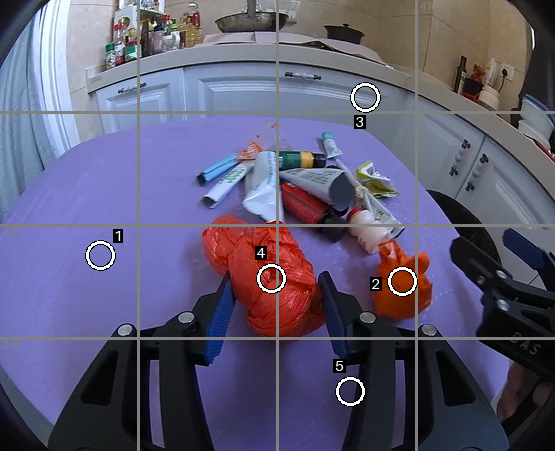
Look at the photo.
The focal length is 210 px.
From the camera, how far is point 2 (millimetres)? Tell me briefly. The depth is 113 millimeters.
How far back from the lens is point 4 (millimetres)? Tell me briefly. The camera is 101 millimeters from point 4.
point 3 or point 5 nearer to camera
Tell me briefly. Point 5 is closest.
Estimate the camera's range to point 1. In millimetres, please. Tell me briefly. 140 millimeters from the camera.
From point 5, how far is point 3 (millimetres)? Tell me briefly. It's about 814 millimeters.
